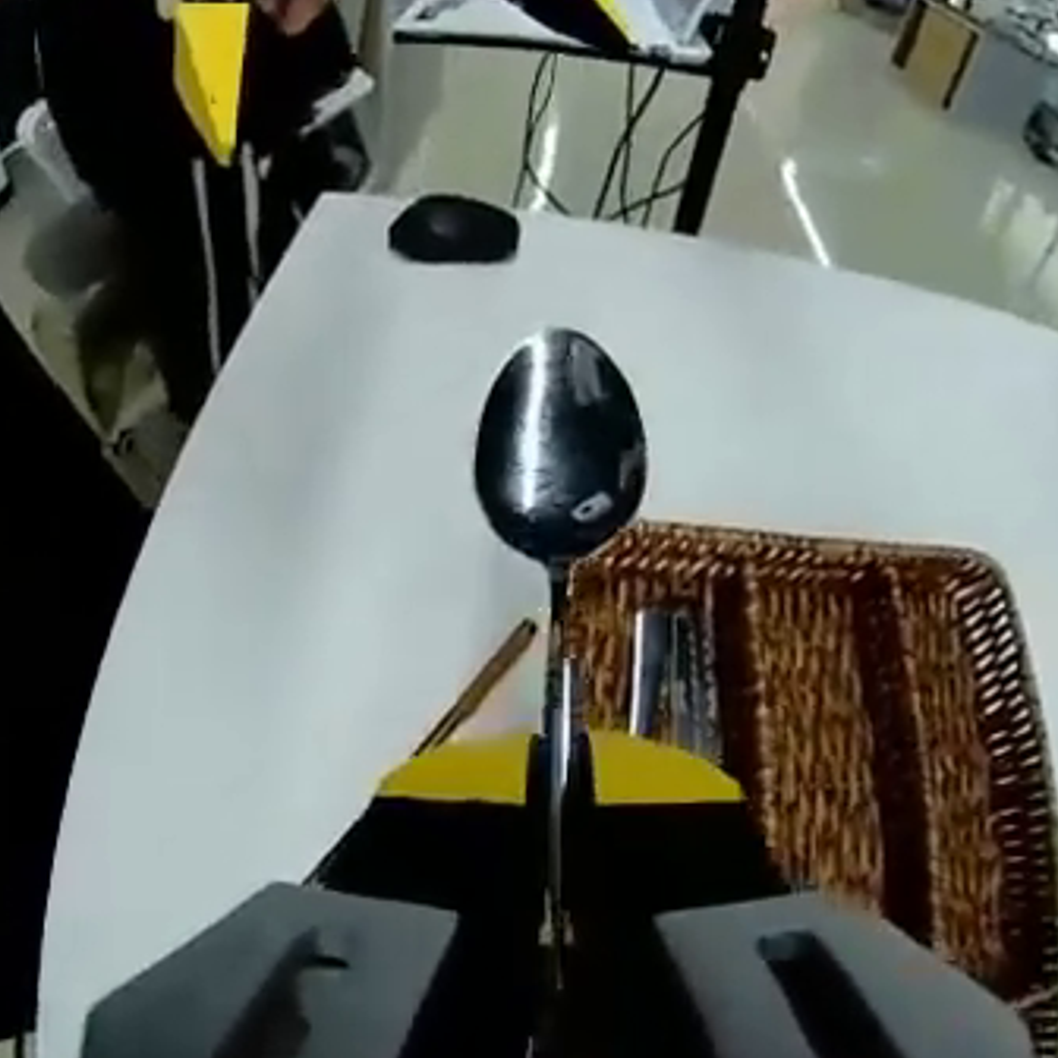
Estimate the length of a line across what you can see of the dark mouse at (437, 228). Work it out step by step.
Real size ~ 9.8 cm
Opposite edges: (392, 228), (517, 228)
Size in pixels = 517 - 392 = 125 px
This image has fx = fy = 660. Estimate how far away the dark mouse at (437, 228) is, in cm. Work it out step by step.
Distance = focal length * real size / size in pixels = 660 * 9.8 / 125 = 51.7 cm
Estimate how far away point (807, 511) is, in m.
0.386
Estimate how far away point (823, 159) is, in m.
2.853
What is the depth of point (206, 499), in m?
0.333
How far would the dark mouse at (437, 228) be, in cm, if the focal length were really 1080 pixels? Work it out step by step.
Distance = focal length * real size / size in pixels = 1080 * 9.8 / 125 = 84.7 cm
